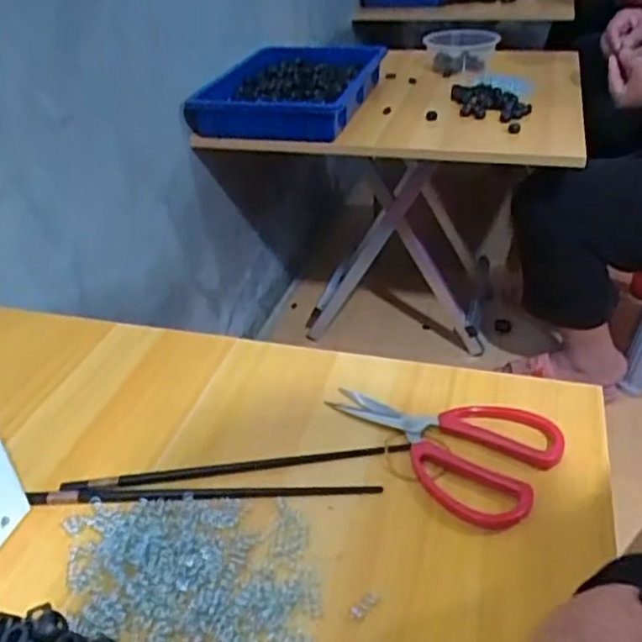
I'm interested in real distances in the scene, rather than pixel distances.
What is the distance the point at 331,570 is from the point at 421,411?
0.14 metres

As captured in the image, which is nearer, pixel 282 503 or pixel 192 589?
pixel 192 589

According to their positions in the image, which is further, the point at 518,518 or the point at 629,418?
the point at 629,418

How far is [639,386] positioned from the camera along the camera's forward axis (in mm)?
1214

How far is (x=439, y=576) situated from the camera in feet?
1.22

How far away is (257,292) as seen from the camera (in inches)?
56.65

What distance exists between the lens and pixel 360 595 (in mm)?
363

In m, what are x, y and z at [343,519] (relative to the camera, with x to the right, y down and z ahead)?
(0.014, 0.125, 0.409)

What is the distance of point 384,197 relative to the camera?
4.086 feet

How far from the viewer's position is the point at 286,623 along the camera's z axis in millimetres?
349

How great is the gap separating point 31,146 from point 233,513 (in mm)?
526

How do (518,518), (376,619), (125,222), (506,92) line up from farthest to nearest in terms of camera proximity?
(506,92), (125,222), (518,518), (376,619)

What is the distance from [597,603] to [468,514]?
139 mm

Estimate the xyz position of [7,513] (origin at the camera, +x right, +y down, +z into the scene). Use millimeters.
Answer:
(-197, 121, 406)

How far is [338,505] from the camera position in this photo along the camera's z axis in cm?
41.7

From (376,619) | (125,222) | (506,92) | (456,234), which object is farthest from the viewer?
(456,234)

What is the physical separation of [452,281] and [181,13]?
79.6 cm

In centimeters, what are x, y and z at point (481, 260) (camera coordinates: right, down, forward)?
(39.1, -14.6, 157.6)

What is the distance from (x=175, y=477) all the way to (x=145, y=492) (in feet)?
0.07

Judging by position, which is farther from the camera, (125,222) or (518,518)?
(125,222)

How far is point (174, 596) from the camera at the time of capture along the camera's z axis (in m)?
0.36

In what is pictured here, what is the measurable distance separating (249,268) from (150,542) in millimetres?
1024

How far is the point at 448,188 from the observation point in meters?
1.29
